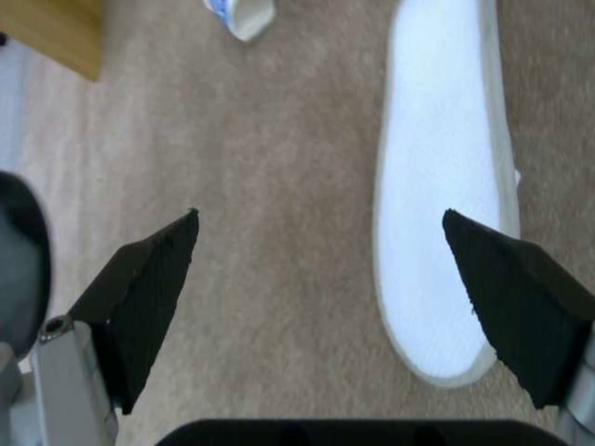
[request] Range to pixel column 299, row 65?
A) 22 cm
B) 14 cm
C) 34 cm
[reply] C
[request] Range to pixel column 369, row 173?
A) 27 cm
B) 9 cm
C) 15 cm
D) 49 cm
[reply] A
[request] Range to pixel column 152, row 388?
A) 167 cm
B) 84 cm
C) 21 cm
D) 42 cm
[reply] D
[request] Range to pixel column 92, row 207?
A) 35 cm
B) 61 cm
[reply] B
